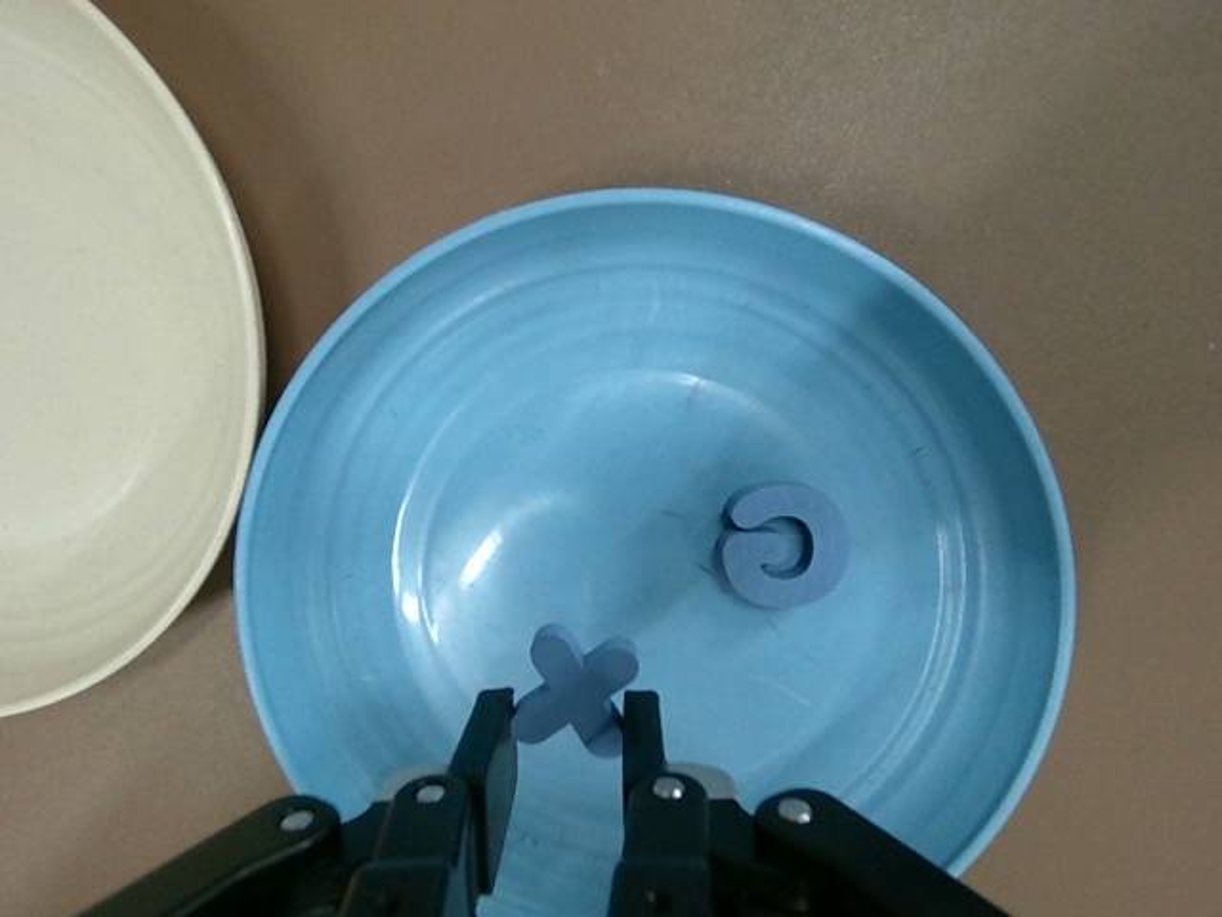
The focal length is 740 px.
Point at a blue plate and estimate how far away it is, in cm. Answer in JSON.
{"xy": [632, 381], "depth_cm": 18.9}
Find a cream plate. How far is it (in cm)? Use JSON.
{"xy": [96, 381], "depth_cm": 20.3}
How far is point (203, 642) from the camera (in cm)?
21.6
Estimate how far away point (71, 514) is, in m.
0.21
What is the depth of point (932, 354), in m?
0.17
